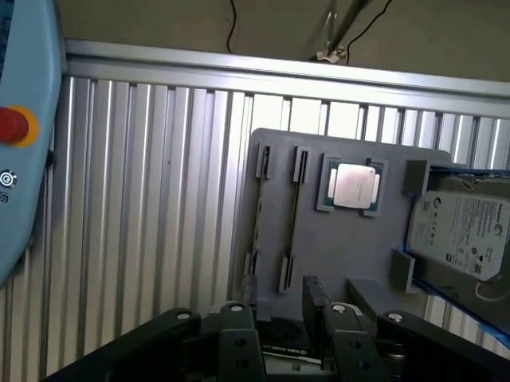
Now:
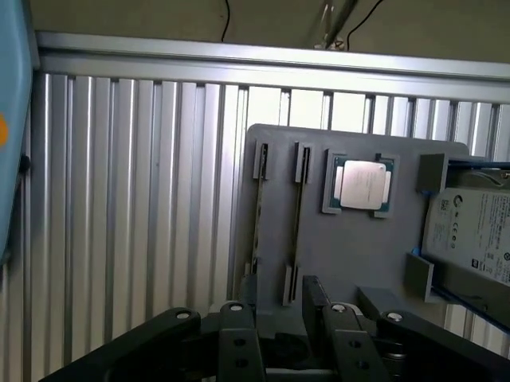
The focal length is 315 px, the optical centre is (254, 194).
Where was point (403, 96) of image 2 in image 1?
[393, 107]
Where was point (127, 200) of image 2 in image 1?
[140, 193]
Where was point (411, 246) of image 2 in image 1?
[397, 243]
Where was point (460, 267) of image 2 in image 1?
[437, 261]
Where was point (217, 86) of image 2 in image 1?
[226, 93]
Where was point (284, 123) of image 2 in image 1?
[285, 128]
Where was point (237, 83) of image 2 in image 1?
[244, 91]
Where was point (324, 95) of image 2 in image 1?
[322, 103]
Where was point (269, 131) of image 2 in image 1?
[271, 135]
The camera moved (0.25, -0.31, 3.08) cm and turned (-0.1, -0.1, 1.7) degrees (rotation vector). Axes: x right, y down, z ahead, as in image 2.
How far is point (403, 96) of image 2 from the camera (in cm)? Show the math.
Match in image 1: (393, 107)
Lens distortion: small
Without the rotation = (393, 107) rotated by (0.1, 0.1, -1.7) degrees = (391, 102)
Parallax in x = 391 - 403 = -12 px
Pixels from centre = 391 - 254 = 137 px
Depth = (focal length * move right - pixels from centre * move ahead) / parallax = (315 * 0.25 - 137 * 3.08) / (-12) = (78.75 - 421.96) / (-12) = -343.21 / (-12) = 28.6 cm
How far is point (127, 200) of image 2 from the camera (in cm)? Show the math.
Match in image 1: (140, 193)
Lens distortion: small
Without the rotation = (140, 193) rotated by (0.1, 0.1, -1.7) degrees = (141, 196)
Parallax in x = 141 - 127 = 14 px
Pixels from centre = 141 - 254 = -113 px
Depth = (focal length * move right - pixels from centre * move ahead) / parallax = (315 * 0.25 - (-113) * 3.08) / 14 = (78.75 - (-348.04)) / 14 = 426.79 / 14 = 30.5 cm
